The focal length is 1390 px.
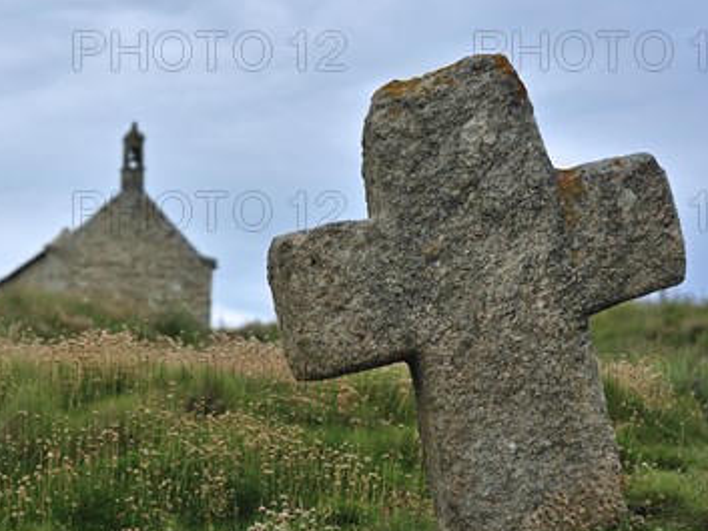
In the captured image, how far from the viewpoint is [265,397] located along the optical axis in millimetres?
13153

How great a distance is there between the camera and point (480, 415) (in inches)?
325

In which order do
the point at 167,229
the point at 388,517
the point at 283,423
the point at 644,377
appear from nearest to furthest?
the point at 388,517 < the point at 283,423 < the point at 644,377 < the point at 167,229

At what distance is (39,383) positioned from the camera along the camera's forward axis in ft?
41.7

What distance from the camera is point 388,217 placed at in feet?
27.3

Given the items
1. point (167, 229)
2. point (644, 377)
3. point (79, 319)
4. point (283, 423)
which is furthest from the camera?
point (167, 229)

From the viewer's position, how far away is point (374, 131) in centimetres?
843

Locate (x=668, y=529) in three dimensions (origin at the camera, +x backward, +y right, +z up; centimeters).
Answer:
(-864, 192, -162)

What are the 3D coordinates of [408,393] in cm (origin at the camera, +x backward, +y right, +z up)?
(-1384, 53, -127)

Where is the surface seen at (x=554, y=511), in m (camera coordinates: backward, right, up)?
(-8.29, 1.18, -1.45)

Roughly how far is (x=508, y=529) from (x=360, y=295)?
1.63 m

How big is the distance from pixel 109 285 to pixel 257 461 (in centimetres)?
3742

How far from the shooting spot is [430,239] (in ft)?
27.4

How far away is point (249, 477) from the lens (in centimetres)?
1109

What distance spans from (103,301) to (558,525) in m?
19.4

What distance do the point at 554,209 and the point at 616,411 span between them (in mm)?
5912

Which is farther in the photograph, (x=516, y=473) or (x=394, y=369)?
(x=394, y=369)

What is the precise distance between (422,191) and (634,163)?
57.4 inches

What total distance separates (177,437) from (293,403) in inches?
70.6

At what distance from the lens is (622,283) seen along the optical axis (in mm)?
8751

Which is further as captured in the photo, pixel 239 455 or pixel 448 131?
pixel 239 455

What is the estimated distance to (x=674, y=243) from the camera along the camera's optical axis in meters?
8.87
